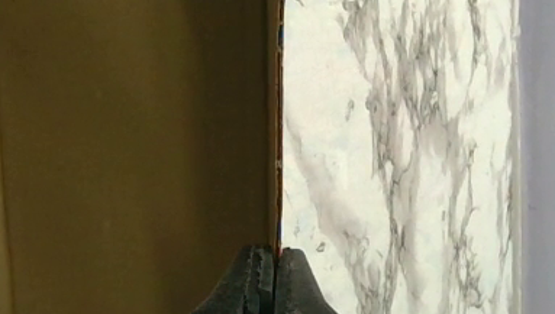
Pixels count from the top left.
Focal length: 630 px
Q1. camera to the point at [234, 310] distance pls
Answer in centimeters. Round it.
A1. 10 cm

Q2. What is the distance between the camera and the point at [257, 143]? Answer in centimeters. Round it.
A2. 18 cm

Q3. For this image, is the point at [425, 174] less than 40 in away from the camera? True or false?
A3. True

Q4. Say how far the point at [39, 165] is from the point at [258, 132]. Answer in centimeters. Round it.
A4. 8 cm

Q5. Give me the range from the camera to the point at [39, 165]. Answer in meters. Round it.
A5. 0.20 m

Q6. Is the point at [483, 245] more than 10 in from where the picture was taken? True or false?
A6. True

